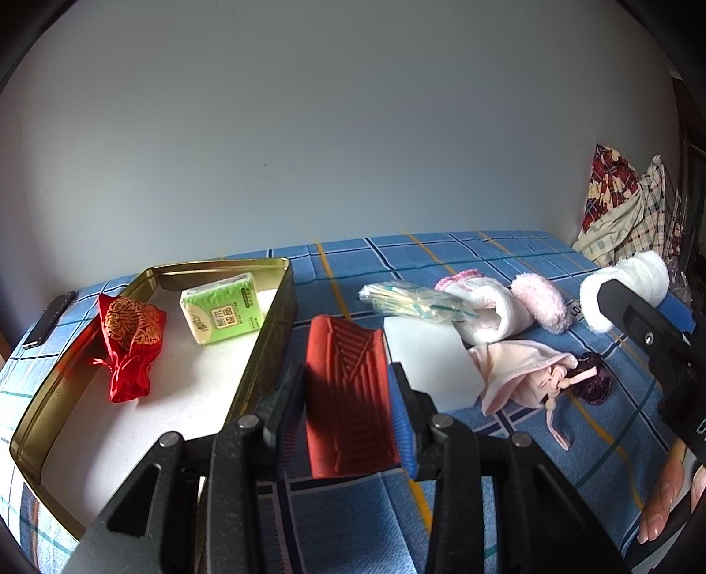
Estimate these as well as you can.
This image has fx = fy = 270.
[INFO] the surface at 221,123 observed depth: 29.4 cm
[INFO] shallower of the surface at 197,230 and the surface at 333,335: the surface at 333,335
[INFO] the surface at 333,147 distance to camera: 35.4 cm
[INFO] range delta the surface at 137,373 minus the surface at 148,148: -11.4 cm
